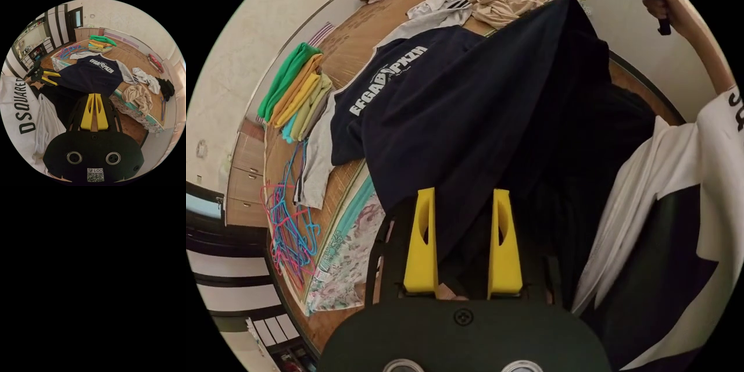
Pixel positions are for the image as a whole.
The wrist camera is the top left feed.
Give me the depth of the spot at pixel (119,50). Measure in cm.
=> Approximately 73.9 cm.
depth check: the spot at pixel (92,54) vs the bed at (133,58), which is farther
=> That's the bed at (133,58).
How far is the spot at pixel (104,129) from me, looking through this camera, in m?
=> Its depth is about 0.057 m.
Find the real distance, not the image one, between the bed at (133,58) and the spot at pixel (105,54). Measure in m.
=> Approximately 0.577 m.
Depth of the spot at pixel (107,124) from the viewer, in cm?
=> About 6.1 cm.
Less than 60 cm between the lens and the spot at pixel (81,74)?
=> yes
